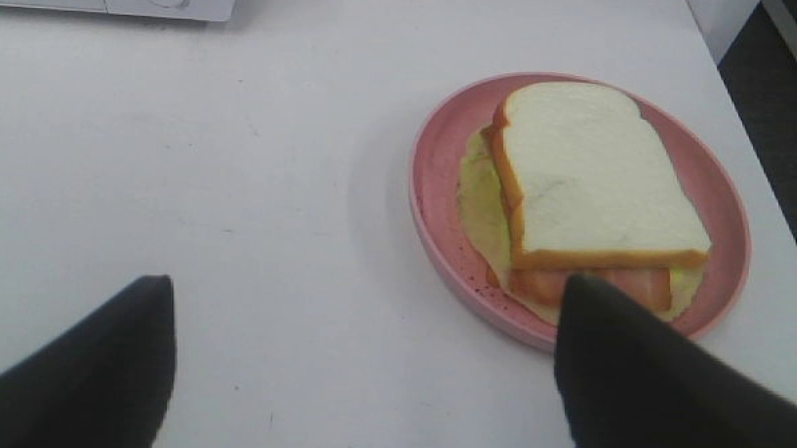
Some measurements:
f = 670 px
(1) Does the sandwich seen at column 590, row 178 appear on the left or right relative to the tool tip?
Solution: right
(2) What distance along the pointing axis separates the jaws from the sandwich seen at column 590, row 178? [centimetres] Just the number.
Solution: 25.9
